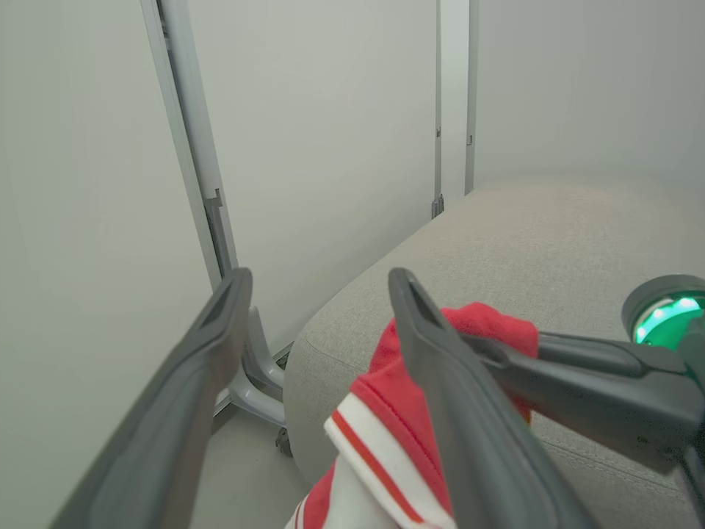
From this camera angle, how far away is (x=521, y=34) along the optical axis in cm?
115.2

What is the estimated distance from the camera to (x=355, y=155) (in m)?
1.01

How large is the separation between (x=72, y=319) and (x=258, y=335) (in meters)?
0.38

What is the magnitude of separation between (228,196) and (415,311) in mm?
650

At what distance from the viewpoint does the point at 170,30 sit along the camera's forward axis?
0.52m

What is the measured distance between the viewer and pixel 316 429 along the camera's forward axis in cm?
45.9

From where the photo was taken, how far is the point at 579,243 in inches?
22.99

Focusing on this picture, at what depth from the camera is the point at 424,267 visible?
583 millimetres

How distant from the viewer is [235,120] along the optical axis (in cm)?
65.2

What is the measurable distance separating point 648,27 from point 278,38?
102.4cm

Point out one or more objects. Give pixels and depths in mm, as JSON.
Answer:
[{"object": "cloth", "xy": [404, 397], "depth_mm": 117}]

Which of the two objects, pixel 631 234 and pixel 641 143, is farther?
pixel 641 143

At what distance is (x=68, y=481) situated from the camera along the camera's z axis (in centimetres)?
49.8

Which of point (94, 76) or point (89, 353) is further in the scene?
point (89, 353)

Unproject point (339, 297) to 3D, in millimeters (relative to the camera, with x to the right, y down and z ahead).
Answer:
(-20, 51, 566)

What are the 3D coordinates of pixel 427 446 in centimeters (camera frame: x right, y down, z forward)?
(2.2, 5.5, 11.0)

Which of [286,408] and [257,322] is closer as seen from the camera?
[286,408]

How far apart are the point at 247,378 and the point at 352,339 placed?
1.382 ft
